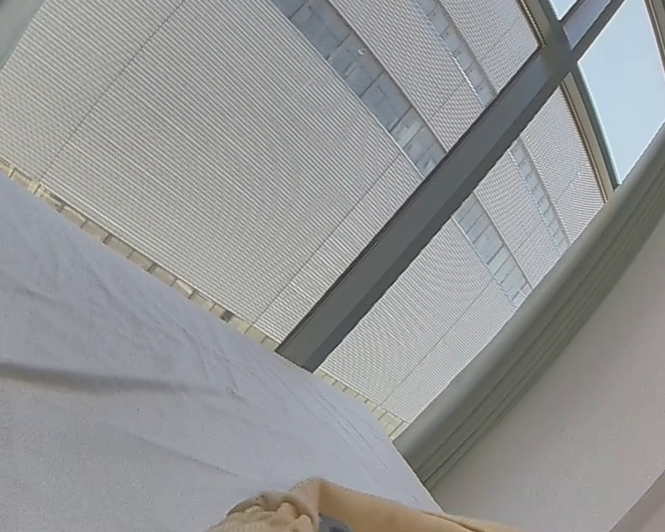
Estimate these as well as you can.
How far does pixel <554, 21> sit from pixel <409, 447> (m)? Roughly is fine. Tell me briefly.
roughly 1.9 m
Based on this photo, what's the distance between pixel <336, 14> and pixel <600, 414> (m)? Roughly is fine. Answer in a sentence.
The distance is about 2.0 m.
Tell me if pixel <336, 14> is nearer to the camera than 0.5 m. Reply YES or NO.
NO
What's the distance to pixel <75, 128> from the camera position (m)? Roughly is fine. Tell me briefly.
Maybe 1.0 m.
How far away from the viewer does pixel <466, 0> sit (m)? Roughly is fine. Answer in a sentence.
Pixel <466, 0> sits about 1.4 m away.
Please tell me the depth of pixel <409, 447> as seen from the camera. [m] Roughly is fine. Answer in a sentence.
I'd estimate 1.9 m.
